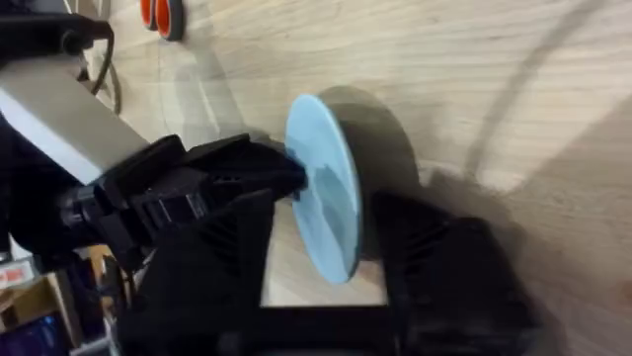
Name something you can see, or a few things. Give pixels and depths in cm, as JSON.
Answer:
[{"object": "plate", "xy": [321, 169], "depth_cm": 21.8}]

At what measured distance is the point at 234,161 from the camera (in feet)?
0.829

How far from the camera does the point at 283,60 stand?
25.3 centimetres

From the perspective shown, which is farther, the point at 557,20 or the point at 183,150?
the point at 183,150

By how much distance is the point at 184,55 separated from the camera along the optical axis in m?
0.364

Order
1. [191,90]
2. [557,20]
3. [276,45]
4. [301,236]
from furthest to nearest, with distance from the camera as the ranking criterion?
1. [191,90]
2. [301,236]
3. [276,45]
4. [557,20]

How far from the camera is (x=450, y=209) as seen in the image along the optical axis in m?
0.184

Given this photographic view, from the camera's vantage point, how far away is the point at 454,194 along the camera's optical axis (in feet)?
0.593

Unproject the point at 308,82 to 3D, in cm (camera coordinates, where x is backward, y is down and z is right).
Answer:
(-24.0, -6.0, -0.8)

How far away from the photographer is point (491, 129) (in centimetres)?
16.0

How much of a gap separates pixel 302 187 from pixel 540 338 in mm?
154

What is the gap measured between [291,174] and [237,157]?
0.048 m

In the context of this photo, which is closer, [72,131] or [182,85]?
[72,131]

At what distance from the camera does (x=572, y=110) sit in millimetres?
137

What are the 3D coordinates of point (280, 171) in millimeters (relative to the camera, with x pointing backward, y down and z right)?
(-236, -1, -26)

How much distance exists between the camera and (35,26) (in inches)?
9.54

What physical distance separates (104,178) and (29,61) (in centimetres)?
10.3

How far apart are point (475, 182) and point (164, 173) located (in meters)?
0.200
